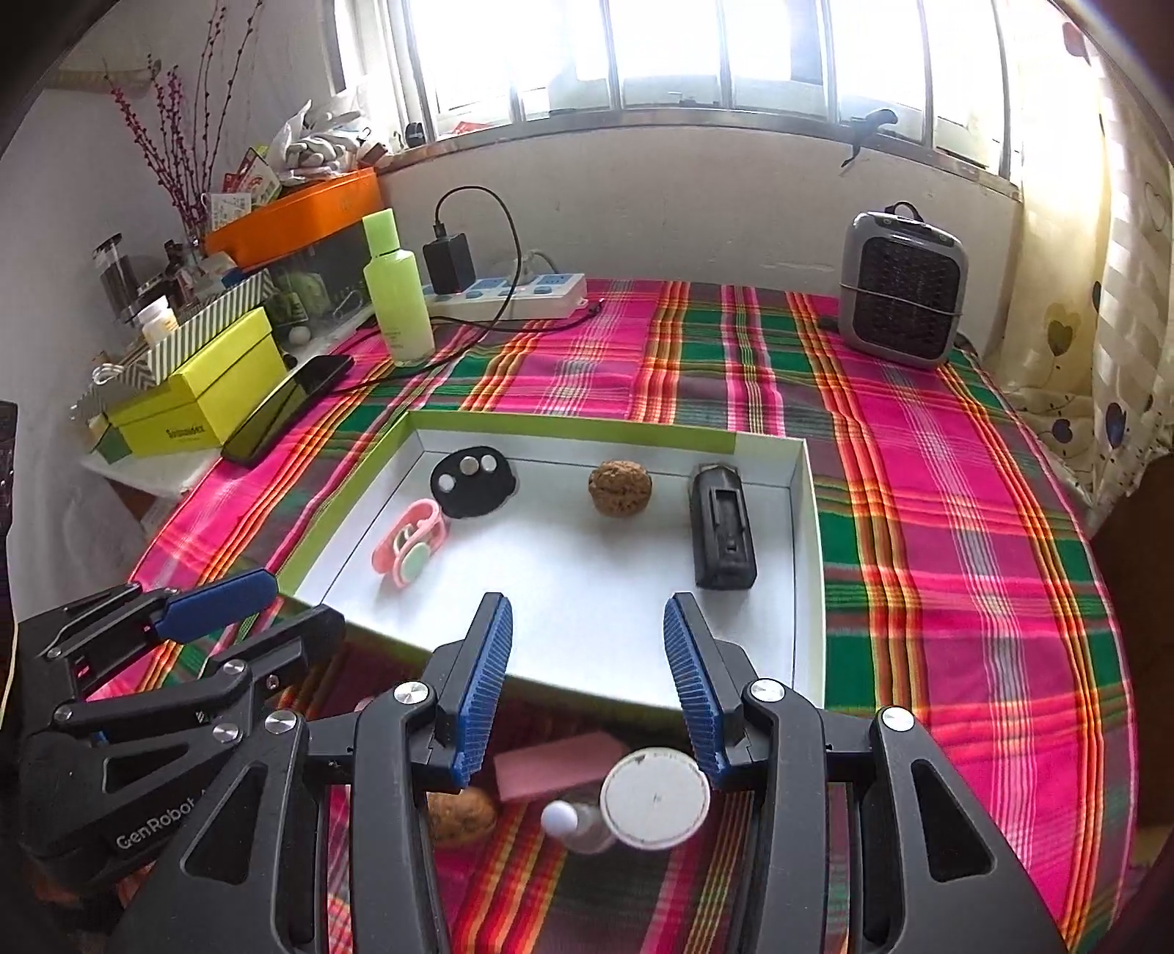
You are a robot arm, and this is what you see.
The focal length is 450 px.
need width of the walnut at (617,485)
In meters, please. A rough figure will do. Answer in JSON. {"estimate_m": 0.03}
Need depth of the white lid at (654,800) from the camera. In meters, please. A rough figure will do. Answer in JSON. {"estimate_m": 0.11}
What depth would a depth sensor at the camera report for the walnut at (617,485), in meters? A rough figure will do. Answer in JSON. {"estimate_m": 0.22}
